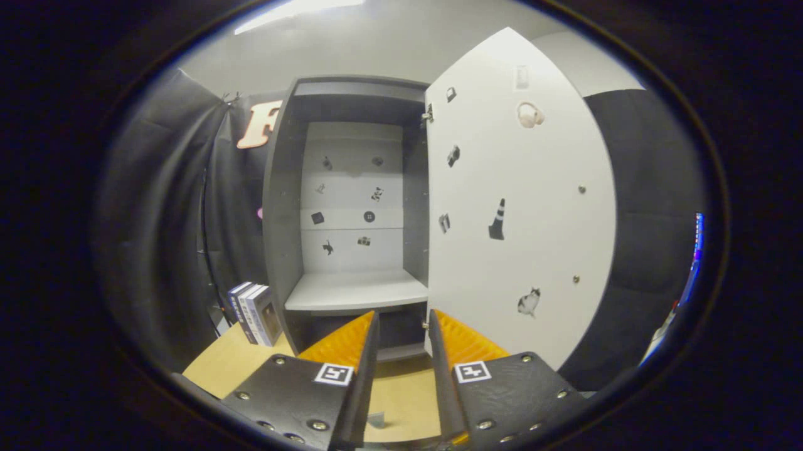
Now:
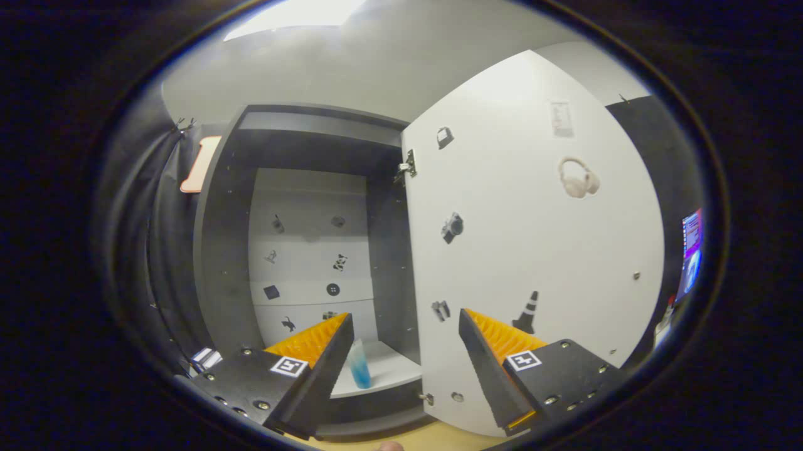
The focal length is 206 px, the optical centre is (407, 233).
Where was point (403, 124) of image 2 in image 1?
[426, 86]
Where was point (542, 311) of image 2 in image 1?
[506, 216]
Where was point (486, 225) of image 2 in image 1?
[473, 153]
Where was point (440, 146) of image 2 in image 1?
[448, 100]
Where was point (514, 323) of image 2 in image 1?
[488, 228]
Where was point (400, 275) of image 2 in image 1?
[422, 202]
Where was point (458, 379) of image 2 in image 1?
[450, 287]
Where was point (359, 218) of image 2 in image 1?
[395, 159]
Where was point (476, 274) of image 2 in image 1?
[466, 190]
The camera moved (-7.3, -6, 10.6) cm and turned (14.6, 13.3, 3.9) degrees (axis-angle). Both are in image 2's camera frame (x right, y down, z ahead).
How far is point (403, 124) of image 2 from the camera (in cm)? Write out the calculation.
In image 1: (426, 86)
Lens distortion: too large to triangulate
Estimated depth ≈ 40.7 cm
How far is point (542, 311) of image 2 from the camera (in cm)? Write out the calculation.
In image 1: (506, 216)
Lens distortion: too large to triangulate
Estimated depth ≈ 16.8 cm
